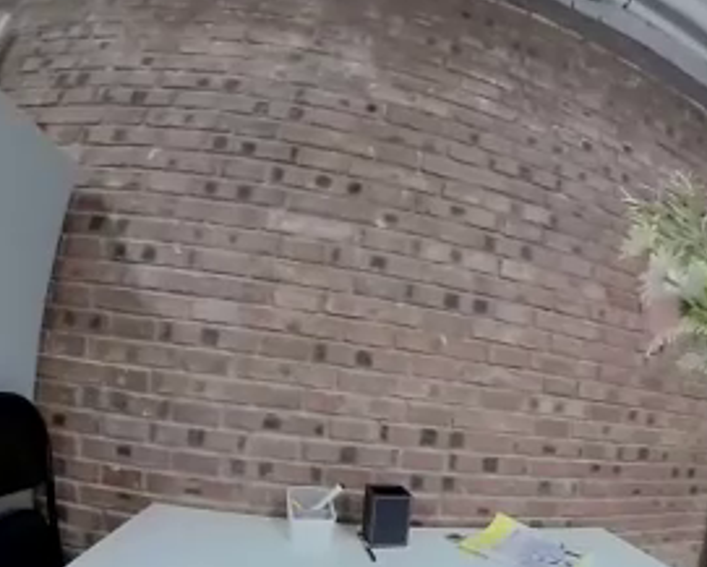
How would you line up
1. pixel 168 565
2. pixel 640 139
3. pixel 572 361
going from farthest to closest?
1. pixel 640 139
2. pixel 572 361
3. pixel 168 565

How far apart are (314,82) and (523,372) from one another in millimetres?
957

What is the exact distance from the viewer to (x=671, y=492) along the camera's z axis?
0.88m

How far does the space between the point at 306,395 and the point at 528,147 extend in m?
0.92

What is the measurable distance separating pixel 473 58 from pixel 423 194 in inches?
19.47

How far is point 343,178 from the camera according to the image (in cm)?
102.5

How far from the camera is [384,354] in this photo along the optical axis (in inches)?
36.97

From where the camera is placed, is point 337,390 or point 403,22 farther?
point 403,22

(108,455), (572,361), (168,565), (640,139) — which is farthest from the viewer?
(640,139)

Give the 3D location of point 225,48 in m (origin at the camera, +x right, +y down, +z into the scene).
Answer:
(-0.371, -0.655, 1.091)

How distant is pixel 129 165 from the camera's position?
39.81 inches

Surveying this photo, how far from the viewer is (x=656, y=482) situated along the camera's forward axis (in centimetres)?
88.2

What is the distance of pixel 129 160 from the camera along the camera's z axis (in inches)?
39.93

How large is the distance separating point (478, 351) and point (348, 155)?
601 millimetres

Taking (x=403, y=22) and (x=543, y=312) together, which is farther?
(x=403, y=22)

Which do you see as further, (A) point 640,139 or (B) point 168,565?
(A) point 640,139

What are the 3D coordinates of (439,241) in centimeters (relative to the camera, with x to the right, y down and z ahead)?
(21.4, -11.1, 100.3)

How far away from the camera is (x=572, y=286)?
3.275 feet

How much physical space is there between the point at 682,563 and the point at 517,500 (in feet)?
2.56

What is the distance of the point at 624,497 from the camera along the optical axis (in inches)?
34.31

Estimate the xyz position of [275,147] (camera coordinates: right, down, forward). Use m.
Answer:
(-0.201, -0.343, 1.034)

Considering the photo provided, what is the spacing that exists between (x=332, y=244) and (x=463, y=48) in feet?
2.41

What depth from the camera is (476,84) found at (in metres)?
1.11
